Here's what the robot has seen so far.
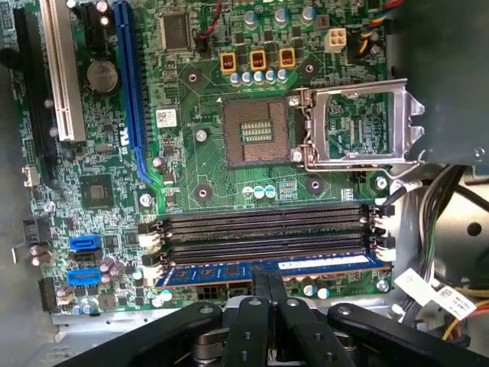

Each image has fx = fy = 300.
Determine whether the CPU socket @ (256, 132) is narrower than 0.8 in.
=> No.
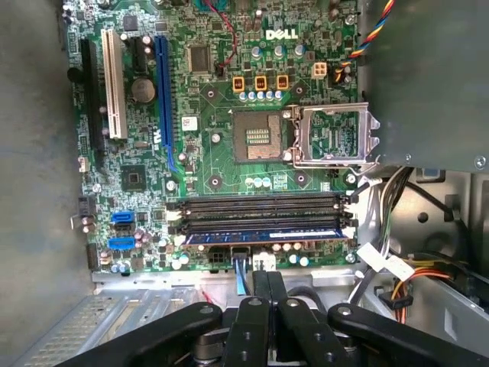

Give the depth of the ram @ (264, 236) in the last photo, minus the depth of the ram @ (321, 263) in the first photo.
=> 2.7 in.
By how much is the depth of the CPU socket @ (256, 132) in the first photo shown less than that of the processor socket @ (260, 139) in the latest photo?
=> 2.5 in.
